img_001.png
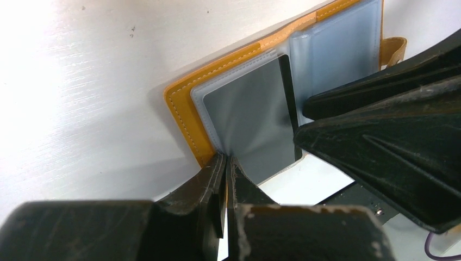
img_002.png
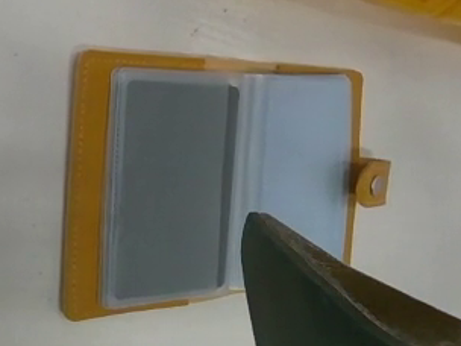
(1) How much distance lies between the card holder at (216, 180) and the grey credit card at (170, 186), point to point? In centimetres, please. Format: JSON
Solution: {"answer_cm": 2.3}
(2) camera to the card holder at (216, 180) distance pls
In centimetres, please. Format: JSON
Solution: {"answer_cm": 28.5}
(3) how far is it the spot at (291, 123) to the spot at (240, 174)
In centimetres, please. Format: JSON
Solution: {"answer_cm": 3.7}
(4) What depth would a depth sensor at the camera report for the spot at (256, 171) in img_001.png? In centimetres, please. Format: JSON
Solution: {"answer_cm": 16.5}
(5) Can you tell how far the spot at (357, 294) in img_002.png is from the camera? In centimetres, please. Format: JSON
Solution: {"answer_cm": 9.9}
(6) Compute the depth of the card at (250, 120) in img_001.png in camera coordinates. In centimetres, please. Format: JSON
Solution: {"answer_cm": 14.2}
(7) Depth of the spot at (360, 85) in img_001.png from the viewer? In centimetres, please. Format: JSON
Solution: {"answer_cm": 13.9}
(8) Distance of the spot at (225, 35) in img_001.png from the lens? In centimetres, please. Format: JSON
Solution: {"answer_cm": 12.1}
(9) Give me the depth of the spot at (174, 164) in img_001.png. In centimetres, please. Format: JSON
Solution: {"answer_cm": 14.1}
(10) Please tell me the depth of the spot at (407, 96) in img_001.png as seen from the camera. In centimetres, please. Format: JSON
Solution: {"answer_cm": 10.5}
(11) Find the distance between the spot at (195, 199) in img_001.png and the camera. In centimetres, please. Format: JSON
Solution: {"answer_cm": 7.9}
